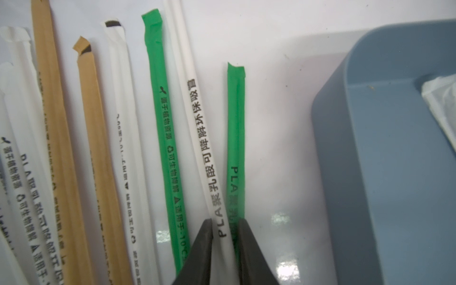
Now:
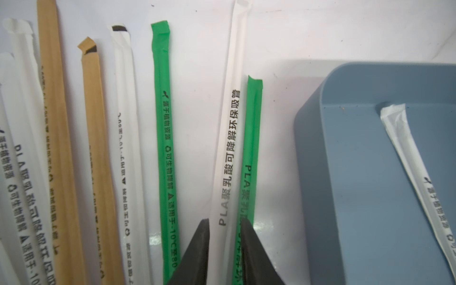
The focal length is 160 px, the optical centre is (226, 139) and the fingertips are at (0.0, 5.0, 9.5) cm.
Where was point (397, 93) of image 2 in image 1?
[445, 62]
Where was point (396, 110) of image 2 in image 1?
[443, 83]
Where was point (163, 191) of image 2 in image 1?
[169, 194]
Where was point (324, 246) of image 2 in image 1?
[357, 255]
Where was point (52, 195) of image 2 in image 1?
[56, 204]
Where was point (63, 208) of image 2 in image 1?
[67, 216]
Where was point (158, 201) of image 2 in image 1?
[165, 206]
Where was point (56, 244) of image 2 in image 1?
[63, 253]
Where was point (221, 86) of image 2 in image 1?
[223, 74]
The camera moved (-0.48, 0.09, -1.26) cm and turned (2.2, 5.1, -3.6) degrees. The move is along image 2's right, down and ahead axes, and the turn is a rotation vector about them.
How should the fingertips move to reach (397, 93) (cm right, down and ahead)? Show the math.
Same point in image 1: (445, 62)
Lens distortion: small
Without the rotation = (445, 62) rotated by (-2.2, -5.1, 3.6) degrees = (409, 89)
Disparity in x = 409 - 397 = 12 px
Pixels from centre = 409 - 226 = 183 px
Depth = (focal length * move right - pixels from centre * move ahead) / disparity = (160 * (-0.48) - 183 * (-1.26)) / 12 = (-76.8 - (-230.58)) / 12 = 153.78 / 12 = 12.8 cm
Right of the camera: about 13.8 cm
Down from the camera: about -3.5 cm
Offset = (right, down, depth) - fingertips = (13.8, -3.5, 12.8) - (0.0, 5.0, 9.5) = (13.8, -8.5, 3.3) cm
Between the fingers? no
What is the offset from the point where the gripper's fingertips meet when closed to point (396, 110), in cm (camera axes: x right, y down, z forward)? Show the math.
Same point in image 1: (443, 83)
Lens distortion: small
Without the rotation = (443, 83) rotated by (-2.2, -5.1, 3.6) degrees = (407, 107)
Disparity in x = 407 - 396 = 11 px
Pixels from centre = 407 - 226 = 181 px
Depth = (focal length * move right - pixels from centre * move ahead) / disparity = (160 * (-0.48) - 181 * (-1.26)) / 11 = (-76.8 - (-228.06)) / 11 = 151.26 / 11 = 13.8 cm
Right of the camera = (x - centre x) * depth / focal length = (396 - 226) * 13.8 / 160 = 14.7 cm
Down from the camera = (y - centre y) * depth / focal length = (110 - 139) * 13.8 / 160 = -2.5 cm
Offset = (right, down, depth) - fingertips = (14.7, -2.5, 13.8) - (0.0, 5.0, 9.5) = (14.7, -7.5, 4.3) cm
Between the fingers? no
